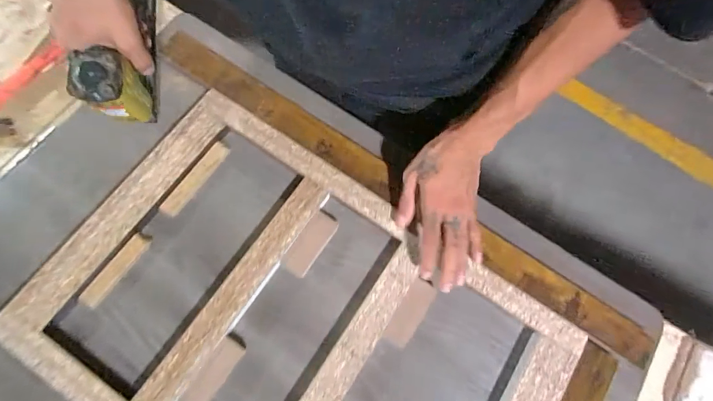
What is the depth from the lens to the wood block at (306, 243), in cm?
45.4
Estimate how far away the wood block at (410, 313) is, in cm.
44.5
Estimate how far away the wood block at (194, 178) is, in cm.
47.5
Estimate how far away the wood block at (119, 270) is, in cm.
43.8
